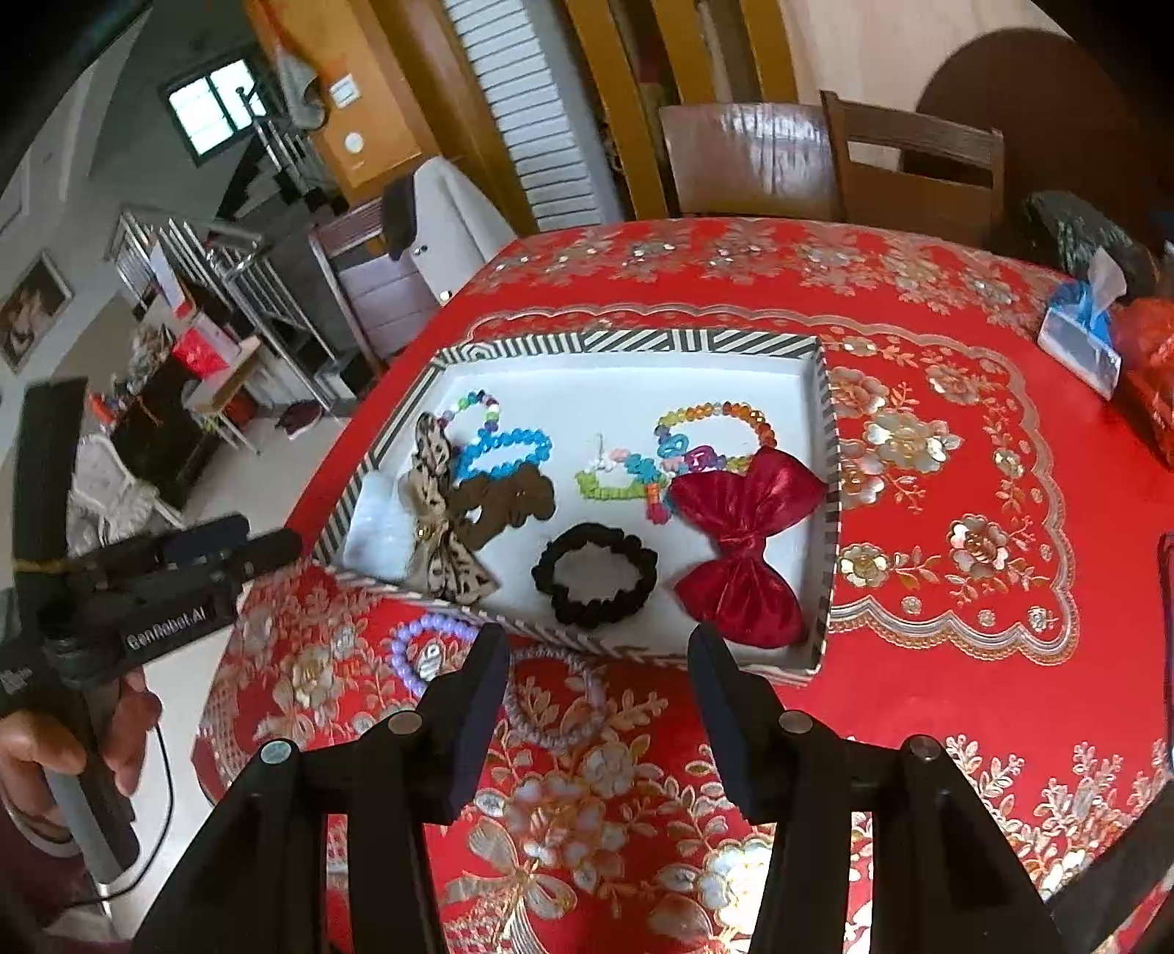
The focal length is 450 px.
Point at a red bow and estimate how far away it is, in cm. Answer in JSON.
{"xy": [735, 591], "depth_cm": 21.3}
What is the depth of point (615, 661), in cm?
22.8
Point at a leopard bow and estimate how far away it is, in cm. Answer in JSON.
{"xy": [454, 574], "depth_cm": 25.3}
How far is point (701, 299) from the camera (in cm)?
38.4
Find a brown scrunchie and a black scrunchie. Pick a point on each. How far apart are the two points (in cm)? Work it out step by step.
Brown scrunchie: at (523, 494), depth ≈ 28.5 cm
Black scrunchie: at (625, 604), depth ≈ 23.3 cm
Gap across the image ≈ 8.5 cm
Depth gap = 28.5 - 23.3 = 5.2 cm
Straight-line distance = sqrt(gap across the image^2 + depth gap^2) = sqrt(8.5^2 + 5.2^2) = 10.0 cm
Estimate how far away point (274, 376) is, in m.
2.045
